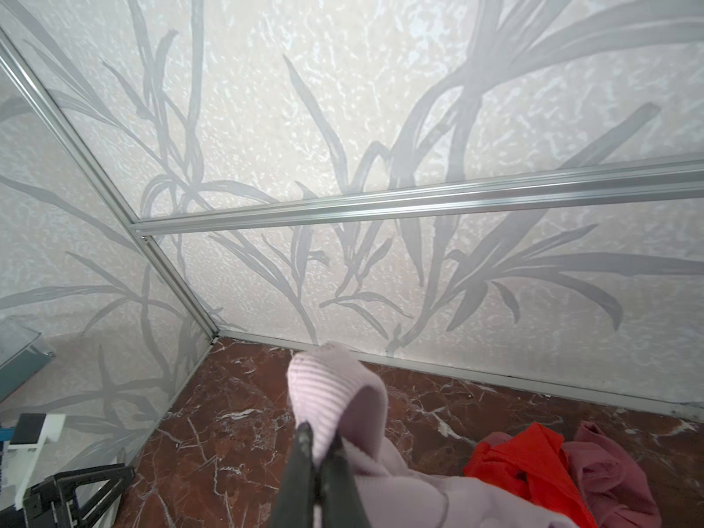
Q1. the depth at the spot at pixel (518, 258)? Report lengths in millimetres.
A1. 483 millimetres

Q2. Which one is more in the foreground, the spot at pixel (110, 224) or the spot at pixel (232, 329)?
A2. the spot at pixel (110, 224)

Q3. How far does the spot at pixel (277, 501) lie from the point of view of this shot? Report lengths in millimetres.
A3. 62 millimetres

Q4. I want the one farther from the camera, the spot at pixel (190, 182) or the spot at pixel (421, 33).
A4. the spot at pixel (190, 182)

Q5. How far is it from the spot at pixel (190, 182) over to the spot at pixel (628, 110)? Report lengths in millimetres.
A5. 657 millimetres

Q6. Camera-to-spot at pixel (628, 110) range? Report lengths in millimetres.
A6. 343 millimetres

